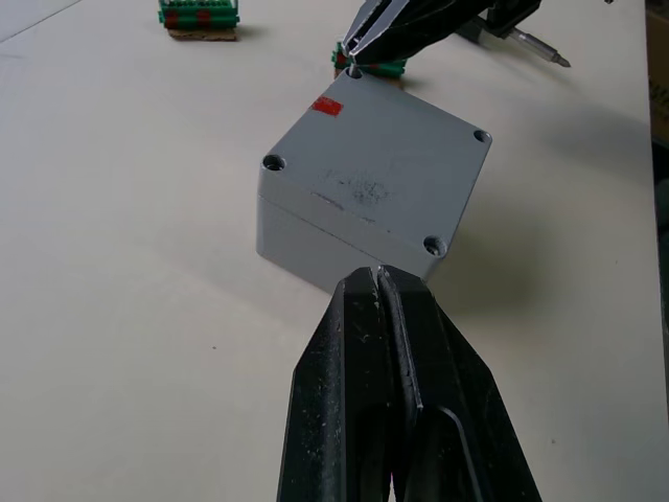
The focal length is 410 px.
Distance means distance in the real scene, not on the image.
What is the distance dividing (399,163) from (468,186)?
0.028 m

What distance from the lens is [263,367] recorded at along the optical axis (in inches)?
6.39

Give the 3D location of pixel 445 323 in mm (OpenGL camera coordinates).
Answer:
(19, -13, -72)

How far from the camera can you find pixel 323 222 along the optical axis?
0.149 meters

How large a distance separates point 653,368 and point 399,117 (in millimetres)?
175

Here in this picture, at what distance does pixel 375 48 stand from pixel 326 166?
64mm

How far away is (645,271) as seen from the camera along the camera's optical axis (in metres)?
0.234

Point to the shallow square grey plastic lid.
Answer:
(378,152)

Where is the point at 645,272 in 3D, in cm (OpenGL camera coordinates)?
(17.8, -1.2, -23.4)

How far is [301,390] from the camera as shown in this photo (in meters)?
0.062

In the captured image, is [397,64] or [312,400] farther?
[397,64]

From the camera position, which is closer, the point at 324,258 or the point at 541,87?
the point at 324,258

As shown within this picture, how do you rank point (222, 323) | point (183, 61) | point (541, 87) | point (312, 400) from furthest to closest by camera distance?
point (541, 87) → point (183, 61) → point (222, 323) → point (312, 400)

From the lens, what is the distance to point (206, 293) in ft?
0.569

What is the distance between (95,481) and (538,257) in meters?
0.219

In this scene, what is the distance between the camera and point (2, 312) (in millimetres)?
154

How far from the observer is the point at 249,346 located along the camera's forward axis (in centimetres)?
16.6

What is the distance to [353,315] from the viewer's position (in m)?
0.071
